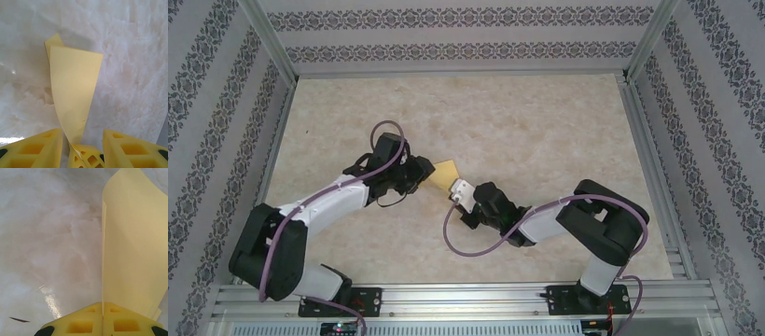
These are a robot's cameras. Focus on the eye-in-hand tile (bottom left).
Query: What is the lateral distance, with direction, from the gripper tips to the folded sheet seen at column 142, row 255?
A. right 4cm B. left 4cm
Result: A
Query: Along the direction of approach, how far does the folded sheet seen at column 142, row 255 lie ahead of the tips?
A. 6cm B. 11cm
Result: A
